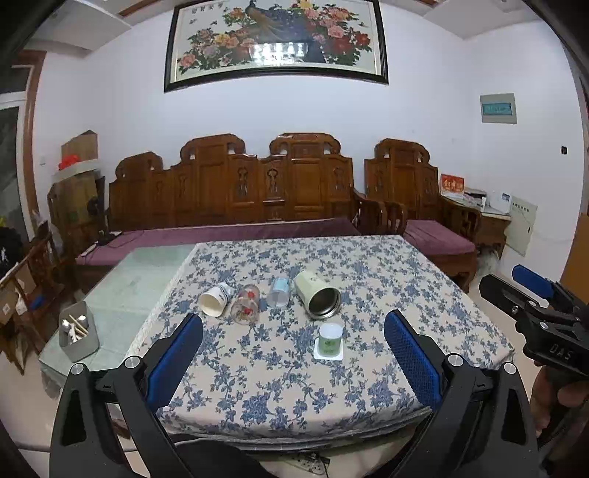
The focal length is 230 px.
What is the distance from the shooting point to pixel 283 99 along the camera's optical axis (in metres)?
1.424

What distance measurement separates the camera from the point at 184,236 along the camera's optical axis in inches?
55.39

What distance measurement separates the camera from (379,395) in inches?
13.30

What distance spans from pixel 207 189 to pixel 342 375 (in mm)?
1577

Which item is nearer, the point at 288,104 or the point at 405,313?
the point at 405,313

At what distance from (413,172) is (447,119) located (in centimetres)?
70.8

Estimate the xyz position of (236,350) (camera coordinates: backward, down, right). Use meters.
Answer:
(-0.456, 0.224, -0.128)

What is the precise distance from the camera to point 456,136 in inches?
58.98

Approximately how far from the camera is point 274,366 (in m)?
0.421

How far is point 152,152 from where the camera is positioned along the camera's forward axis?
1.486 m

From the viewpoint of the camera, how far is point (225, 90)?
136.1 cm

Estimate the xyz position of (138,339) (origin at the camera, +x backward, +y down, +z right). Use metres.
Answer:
(-0.449, 0.230, -0.399)

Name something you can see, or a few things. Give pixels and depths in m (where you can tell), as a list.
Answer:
- clear glass (246,304)
- paper cup (214,301): 0.541 m
- table (423,279): 0.694 m
- small plastic cup (279,292): 0.578 m
- white coaster (327,355): 0.440 m
- big cream tin (318,299)

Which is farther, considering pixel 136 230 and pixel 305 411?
pixel 136 230

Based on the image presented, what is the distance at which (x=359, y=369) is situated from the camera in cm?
40.3

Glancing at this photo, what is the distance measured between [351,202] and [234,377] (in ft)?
4.867

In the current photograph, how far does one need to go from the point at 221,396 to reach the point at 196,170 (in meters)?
1.617
